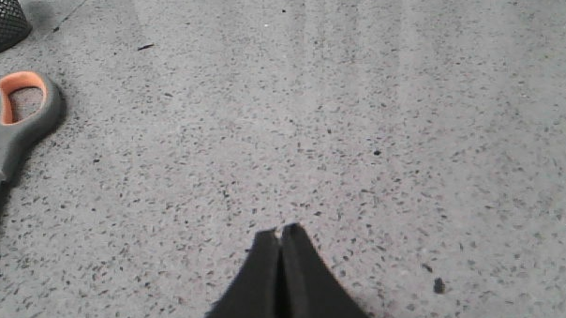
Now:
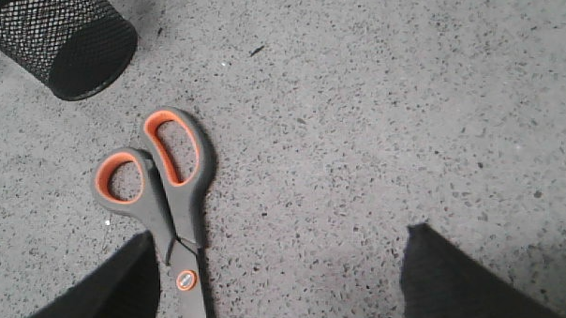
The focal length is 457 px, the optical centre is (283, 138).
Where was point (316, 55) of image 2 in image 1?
[201, 54]
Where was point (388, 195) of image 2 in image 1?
[234, 149]
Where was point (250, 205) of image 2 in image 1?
[83, 154]
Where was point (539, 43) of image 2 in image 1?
[396, 58]
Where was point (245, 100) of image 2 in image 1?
[117, 78]
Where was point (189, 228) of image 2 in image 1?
[1, 159]
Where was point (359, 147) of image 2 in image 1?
[219, 115]
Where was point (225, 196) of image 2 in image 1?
[59, 145]
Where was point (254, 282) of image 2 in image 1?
[55, 218]
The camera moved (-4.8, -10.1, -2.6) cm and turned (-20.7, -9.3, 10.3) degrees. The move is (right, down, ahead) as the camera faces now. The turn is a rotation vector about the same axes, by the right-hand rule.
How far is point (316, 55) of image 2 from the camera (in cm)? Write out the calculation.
Same point in image 1: (201, 54)
Lens distortion: small
Without the rotation = (201, 54) rotated by (20.7, 9.3, -10.3) degrees = (239, -121)
Shift in y = -121 - 55 = -176 px
Pixels from centre = -121 - 138 = -259 px
Depth = (focal length * move down - pixels from centre * move ahead) / shift = (457 * (-10.1) - (-259) * (-2.6)) / (-176) = (-4615.7 - 673.4) / (-176) = -5289.1 / (-176) = 30.1 cm
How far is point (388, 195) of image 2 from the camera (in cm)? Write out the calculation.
Same point in image 1: (234, 149)
Lens distortion: small
Without the rotation = (234, 149) rotated by (20.7, 9.3, -10.3) degrees = (296, -19)
Shift in y = -19 - 195 = -214 px
Pixels from centre = -19 - 138 = -157 px
Depth = (focal length * move down - pixels from centre * move ahead) / shift = (457 * (-10.1) - (-157) * (-2.6)) / (-214) = (-4615.7 - 408.2) / (-214) = -5023.9 / (-214) = 23.5 cm
